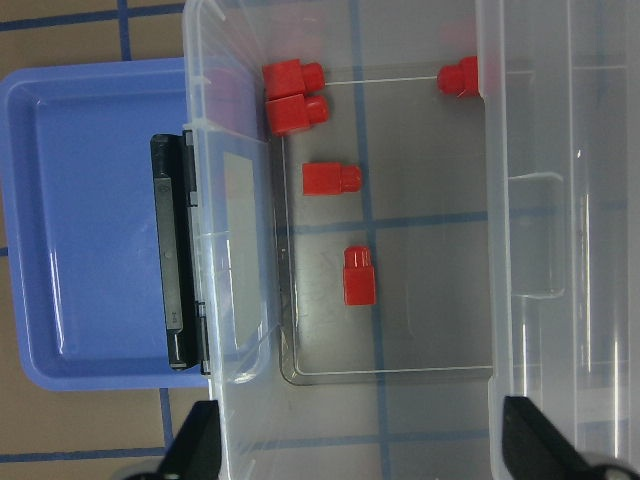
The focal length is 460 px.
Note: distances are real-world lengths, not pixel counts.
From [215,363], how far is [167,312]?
5.7 centimetres

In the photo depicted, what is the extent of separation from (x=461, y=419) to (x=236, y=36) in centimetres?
43.9

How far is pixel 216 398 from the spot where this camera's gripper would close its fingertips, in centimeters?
19.5

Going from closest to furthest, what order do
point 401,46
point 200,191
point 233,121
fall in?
point 200,191, point 233,121, point 401,46

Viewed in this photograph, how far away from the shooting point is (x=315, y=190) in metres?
0.448

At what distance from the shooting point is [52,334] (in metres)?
0.502

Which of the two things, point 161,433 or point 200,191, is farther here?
point 161,433

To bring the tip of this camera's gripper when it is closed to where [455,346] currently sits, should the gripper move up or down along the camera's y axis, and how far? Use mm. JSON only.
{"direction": "down", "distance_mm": 54}

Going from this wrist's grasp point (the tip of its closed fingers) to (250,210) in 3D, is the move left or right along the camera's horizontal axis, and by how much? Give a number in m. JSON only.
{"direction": "left", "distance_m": 0.076}

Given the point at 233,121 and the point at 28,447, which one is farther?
the point at 28,447

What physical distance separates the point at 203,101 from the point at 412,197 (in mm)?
247

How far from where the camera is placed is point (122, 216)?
1.620 ft

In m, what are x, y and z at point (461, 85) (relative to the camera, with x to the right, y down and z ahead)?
(0.133, -0.150, 0.444)

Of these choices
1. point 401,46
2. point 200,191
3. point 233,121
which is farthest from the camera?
point 401,46

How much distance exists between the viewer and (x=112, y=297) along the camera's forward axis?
1.646ft

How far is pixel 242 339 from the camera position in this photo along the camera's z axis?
375 mm

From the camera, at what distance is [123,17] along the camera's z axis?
479mm

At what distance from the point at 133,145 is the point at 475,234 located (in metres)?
0.370

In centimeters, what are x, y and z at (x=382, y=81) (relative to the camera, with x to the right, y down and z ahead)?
(6.1, -16.3, 47.2)

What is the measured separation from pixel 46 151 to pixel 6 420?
0.305 metres

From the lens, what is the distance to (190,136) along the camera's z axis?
32.5cm

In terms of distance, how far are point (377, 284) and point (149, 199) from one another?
25.8 cm

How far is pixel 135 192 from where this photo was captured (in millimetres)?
491

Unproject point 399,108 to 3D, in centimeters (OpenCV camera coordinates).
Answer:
(7.9, -13.6, 47.4)

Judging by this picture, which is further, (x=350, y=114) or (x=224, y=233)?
(x=350, y=114)

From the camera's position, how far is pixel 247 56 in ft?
1.352

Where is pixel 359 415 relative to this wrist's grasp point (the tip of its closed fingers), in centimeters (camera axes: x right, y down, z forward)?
(2.8, 13.1, 34.3)
